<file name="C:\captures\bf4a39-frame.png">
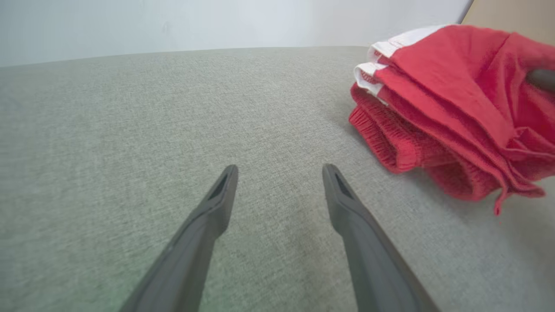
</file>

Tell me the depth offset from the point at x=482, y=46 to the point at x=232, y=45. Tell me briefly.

33.2 centimeters farther.

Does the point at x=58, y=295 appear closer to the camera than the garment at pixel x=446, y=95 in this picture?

Yes.

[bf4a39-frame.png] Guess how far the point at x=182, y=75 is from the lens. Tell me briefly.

21.4 centimeters from the camera.

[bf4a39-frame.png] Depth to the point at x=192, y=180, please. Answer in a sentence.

That's 12.4 centimeters.

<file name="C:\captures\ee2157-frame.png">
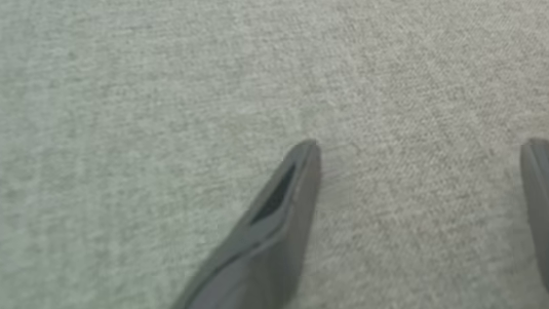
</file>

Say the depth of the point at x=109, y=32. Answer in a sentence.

It's 14.4 centimeters away.

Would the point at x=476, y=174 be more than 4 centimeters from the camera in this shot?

Yes.

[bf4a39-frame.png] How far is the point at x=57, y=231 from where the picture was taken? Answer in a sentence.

The camera is 9.2 centimeters from the point at x=57, y=231.

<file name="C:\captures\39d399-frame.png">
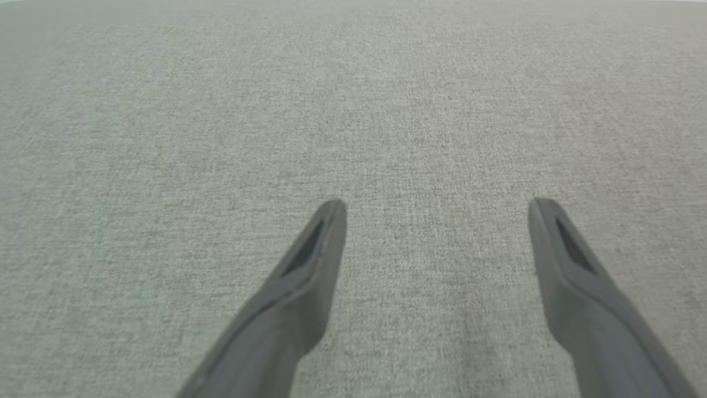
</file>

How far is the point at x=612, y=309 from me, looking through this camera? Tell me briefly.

7.0 centimeters, roughly.

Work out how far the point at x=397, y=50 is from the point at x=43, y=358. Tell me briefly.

Approximately 22.7 centimeters.

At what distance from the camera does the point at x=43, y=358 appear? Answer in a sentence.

It's 15.8 centimeters away.

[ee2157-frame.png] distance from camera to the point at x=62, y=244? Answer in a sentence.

I'd say 10.3 centimeters.

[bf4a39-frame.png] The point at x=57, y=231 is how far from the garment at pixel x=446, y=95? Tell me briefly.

Just about 23.1 centimeters.

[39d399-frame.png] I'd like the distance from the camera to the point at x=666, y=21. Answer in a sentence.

The camera is 31.7 centimeters from the point at x=666, y=21.

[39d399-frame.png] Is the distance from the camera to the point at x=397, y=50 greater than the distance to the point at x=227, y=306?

Yes.

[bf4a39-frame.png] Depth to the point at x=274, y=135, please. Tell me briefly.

Close to 16.6 centimeters.

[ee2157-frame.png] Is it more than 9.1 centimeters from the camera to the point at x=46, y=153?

Yes.

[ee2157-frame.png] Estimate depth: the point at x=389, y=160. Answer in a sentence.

The depth is 10.5 centimeters.

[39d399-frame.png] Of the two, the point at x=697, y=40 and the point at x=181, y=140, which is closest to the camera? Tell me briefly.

The point at x=181, y=140, it seems.

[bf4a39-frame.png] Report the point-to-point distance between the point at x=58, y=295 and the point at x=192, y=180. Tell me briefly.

Estimated: 7.4 centimeters.

